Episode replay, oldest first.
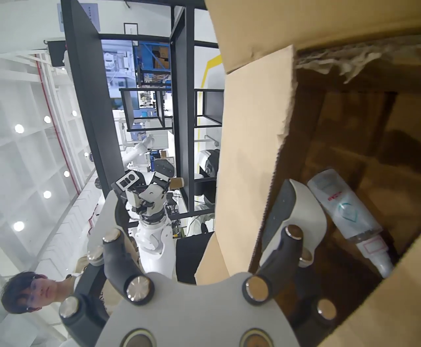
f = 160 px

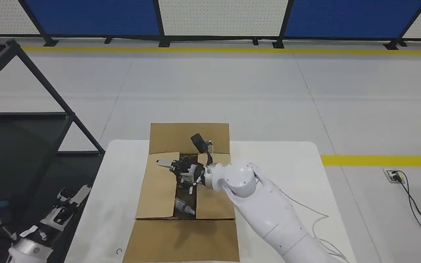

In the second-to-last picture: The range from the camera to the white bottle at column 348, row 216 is 17.0 cm.
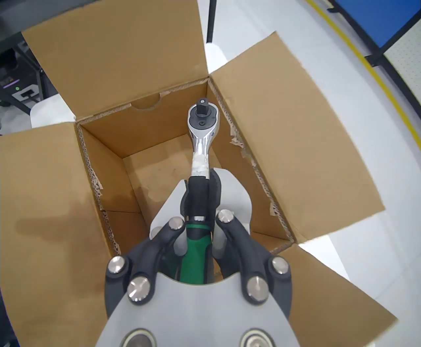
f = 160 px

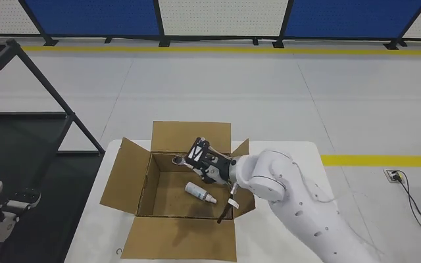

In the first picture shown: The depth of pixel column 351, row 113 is 18.2 cm.
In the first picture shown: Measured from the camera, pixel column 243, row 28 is 10.2 cm away.
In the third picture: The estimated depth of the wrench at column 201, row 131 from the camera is 14.1 cm.
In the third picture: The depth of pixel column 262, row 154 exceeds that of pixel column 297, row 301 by 8.9 cm.
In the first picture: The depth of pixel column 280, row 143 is 8.9 cm.
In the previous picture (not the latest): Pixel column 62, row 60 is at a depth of 18.5 cm.
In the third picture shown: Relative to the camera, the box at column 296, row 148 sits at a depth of 21.3 cm.
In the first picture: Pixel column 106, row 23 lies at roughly 224.8 cm from the camera.
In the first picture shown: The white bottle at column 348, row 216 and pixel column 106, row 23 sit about 363.5 cm from each other.
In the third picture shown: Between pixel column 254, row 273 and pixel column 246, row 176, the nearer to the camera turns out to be pixel column 254, row 273.
